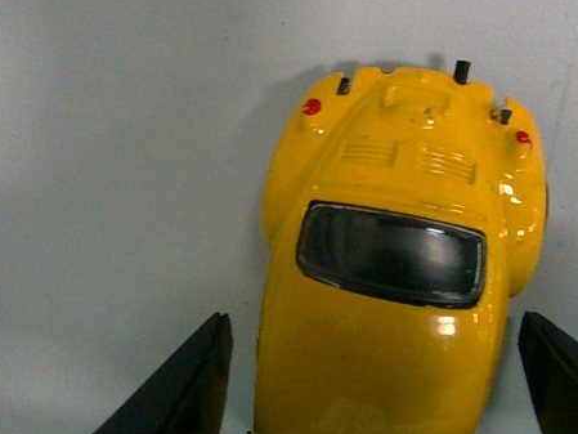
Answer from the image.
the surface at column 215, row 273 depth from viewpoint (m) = 0.126
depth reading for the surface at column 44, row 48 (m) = 0.114
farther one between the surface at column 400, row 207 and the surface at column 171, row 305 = surface at column 171, row 305
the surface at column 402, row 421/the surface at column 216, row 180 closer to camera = surface at column 402, row 421
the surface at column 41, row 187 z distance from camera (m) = 0.130
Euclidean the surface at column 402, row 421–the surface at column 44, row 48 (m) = 0.105
